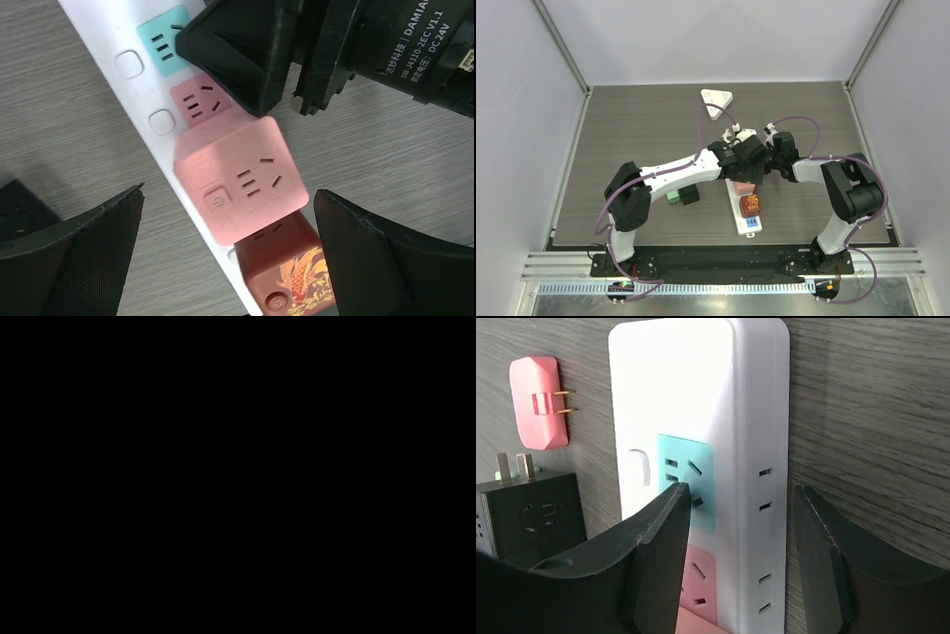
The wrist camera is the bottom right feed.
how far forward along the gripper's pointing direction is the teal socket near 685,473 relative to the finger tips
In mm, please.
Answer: About 6 mm
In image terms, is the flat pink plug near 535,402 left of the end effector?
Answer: Yes
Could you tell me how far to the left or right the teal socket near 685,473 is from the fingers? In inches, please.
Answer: 0.8 in to the left
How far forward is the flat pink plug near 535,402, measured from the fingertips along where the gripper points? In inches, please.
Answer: About 4.6 in
